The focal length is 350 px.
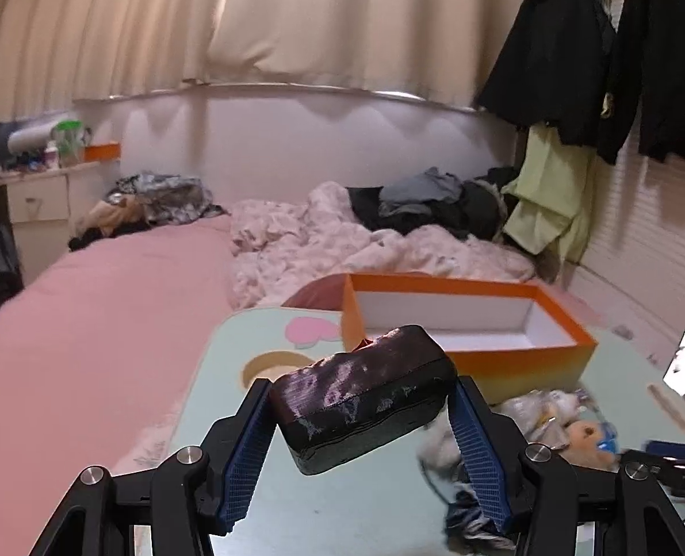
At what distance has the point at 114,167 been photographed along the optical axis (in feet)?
4.126

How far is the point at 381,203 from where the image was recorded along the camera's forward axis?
120.6 cm

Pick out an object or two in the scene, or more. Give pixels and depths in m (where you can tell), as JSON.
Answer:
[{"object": "orange box", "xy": [536, 362], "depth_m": 0.265}, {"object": "pink bed", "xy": [47, 351]}, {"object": "dark shiny pouch", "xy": [363, 397], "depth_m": 0.093}, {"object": "pale green table", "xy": [340, 529], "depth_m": 0.175}]

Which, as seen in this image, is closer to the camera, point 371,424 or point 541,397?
point 371,424

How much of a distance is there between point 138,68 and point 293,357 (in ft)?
4.915

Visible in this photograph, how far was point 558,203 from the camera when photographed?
1.003 meters

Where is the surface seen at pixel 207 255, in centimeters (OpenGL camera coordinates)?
(-42.2, 7.4, -104.9)

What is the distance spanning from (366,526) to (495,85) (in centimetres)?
148.9

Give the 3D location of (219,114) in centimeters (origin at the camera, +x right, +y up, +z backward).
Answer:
(-51.6, 68.4, -130.5)

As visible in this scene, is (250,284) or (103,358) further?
(250,284)

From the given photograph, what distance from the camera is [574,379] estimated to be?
0.289 meters

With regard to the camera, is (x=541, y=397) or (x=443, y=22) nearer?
(x=541, y=397)

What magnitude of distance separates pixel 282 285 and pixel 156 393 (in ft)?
1.174

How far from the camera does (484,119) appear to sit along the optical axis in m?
1.392

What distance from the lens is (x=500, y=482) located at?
6.1 centimetres

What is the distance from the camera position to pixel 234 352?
0.323 meters

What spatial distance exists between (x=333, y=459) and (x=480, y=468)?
4.5 cm

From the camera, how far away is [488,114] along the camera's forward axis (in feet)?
4.541
